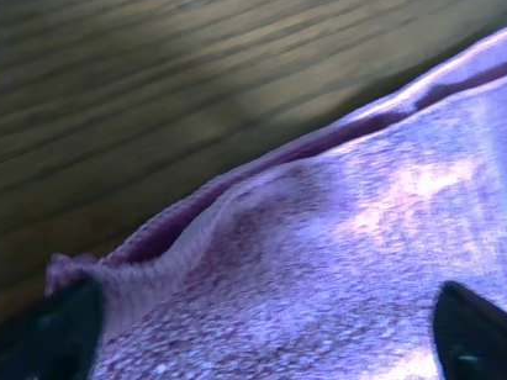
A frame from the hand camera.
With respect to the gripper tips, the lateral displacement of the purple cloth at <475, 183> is 9 cm to the right.
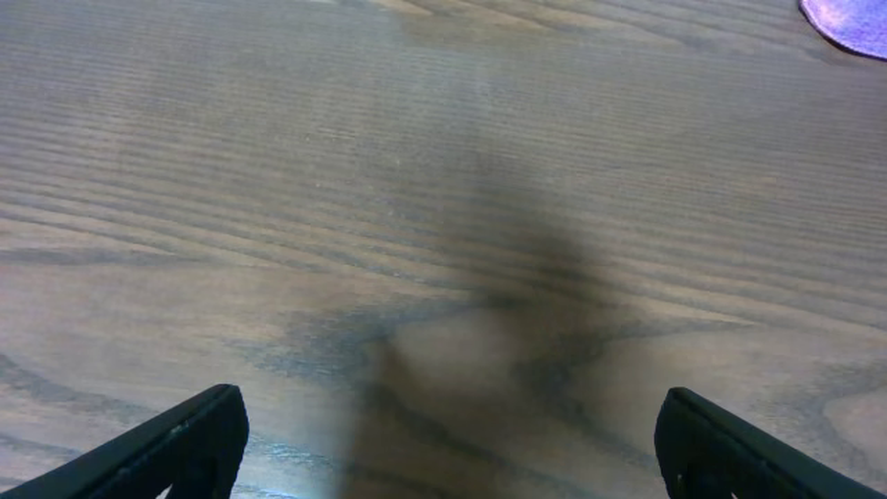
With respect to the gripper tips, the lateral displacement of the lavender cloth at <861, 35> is 26 cm to the right.
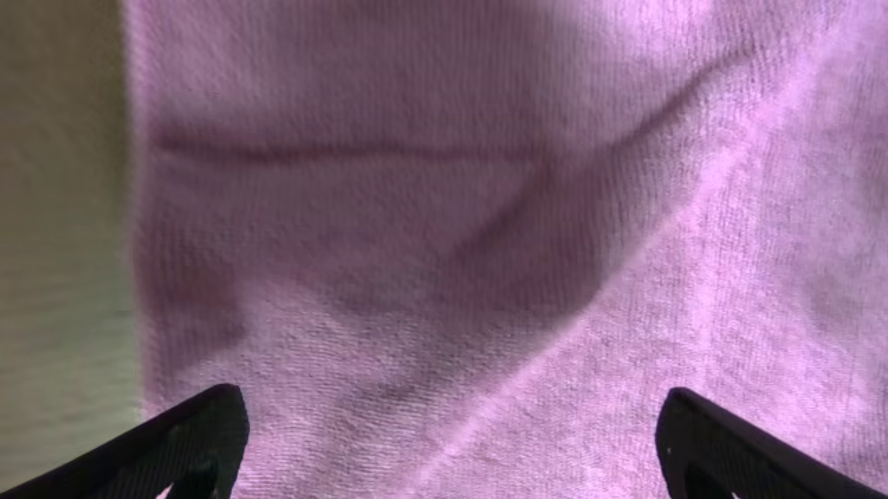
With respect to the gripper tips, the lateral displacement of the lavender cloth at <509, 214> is 2 cm to the right.
